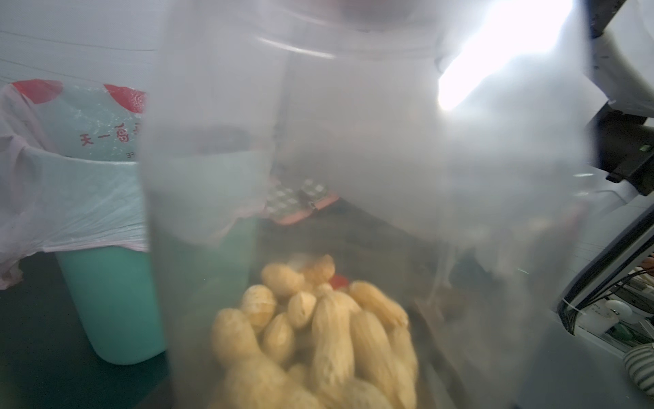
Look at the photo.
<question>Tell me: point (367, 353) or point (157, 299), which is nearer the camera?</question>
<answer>point (367, 353)</answer>
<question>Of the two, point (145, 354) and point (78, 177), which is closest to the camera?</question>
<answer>point (78, 177)</answer>
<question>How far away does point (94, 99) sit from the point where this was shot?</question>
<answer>10.2 in</answer>
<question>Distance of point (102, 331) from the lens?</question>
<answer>9.3 in</answer>
